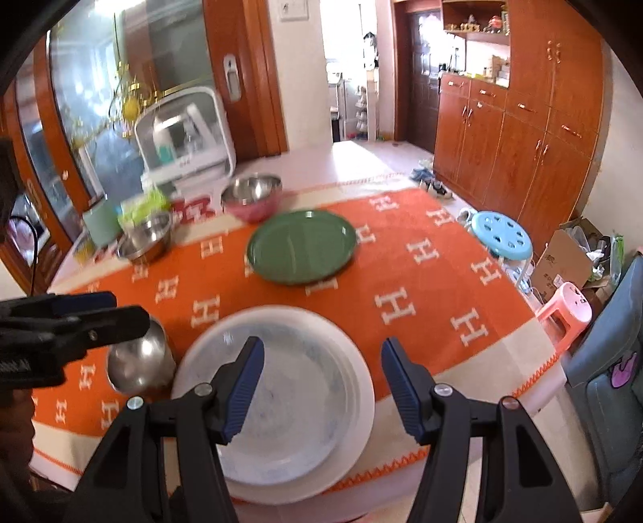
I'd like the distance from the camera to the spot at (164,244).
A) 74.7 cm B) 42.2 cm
B
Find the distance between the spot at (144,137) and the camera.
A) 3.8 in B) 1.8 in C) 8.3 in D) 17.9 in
D
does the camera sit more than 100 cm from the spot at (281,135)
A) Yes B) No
B
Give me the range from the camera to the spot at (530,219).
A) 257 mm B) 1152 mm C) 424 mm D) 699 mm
B
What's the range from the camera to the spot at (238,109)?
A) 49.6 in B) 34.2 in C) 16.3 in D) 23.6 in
D
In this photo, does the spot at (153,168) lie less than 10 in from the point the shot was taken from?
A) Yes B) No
B
